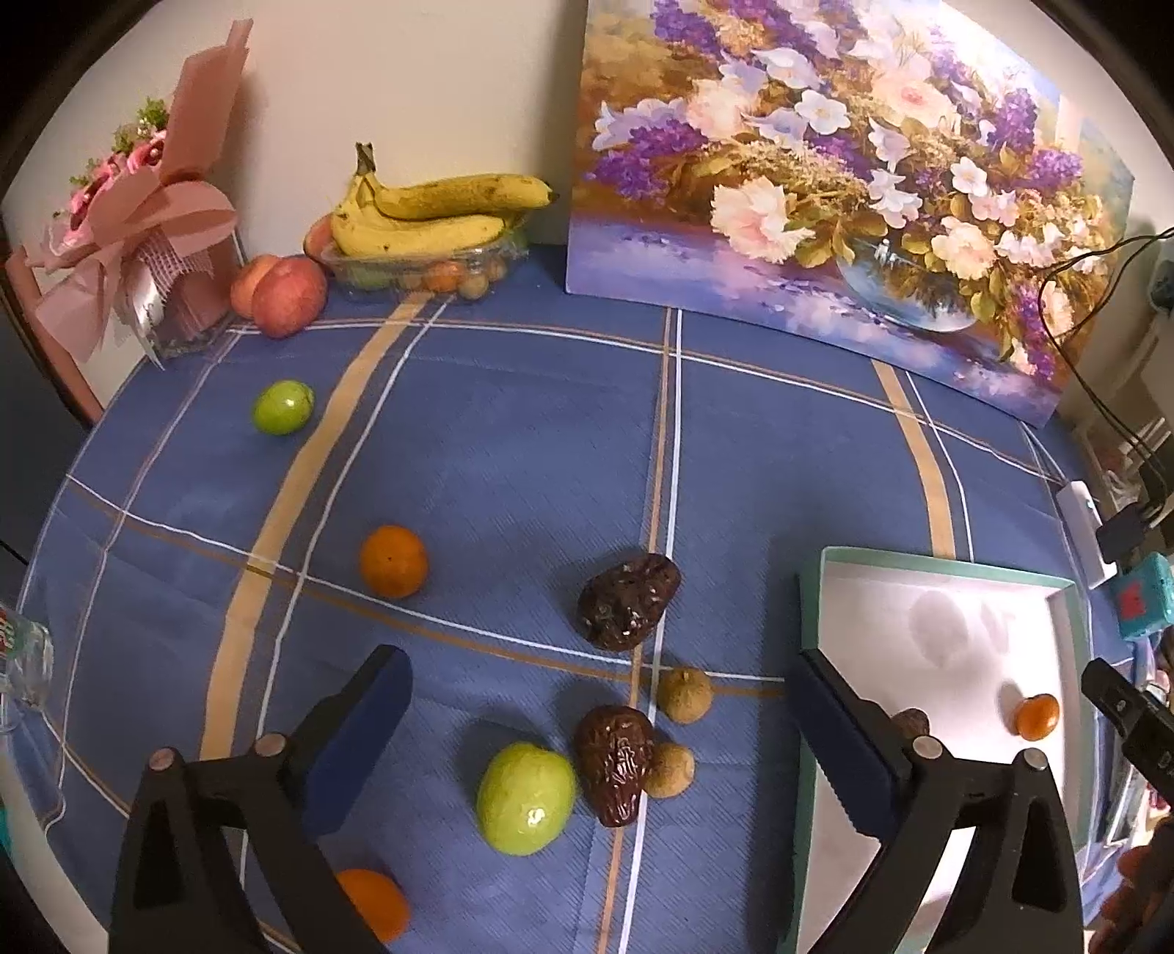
To guard the orange @ (393, 558) against a sideways collision with the dark brown wrinkled fruit @ (621, 604), on which side of the orange @ (393, 558) should a bumper go, left or right? -> right
Would a left-to-right scan of this photo reach the orange @ (393, 558) before the dark brown wrinkled fruit @ (621, 604)? -> yes
